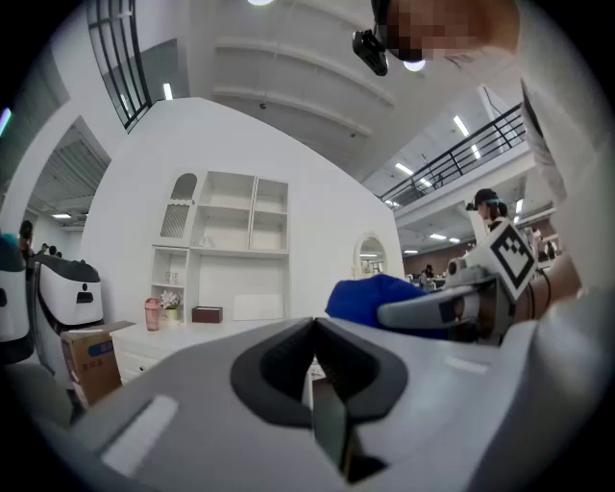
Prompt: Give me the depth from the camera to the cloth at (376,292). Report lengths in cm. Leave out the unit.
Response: 14.6

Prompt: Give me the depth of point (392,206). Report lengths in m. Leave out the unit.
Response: 4.677

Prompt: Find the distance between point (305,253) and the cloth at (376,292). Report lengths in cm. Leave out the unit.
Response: 125.4

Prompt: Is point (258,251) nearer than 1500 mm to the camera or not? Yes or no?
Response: Yes.

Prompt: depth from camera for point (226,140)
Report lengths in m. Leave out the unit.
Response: 1.374

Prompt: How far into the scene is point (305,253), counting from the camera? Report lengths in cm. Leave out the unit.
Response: 139.3

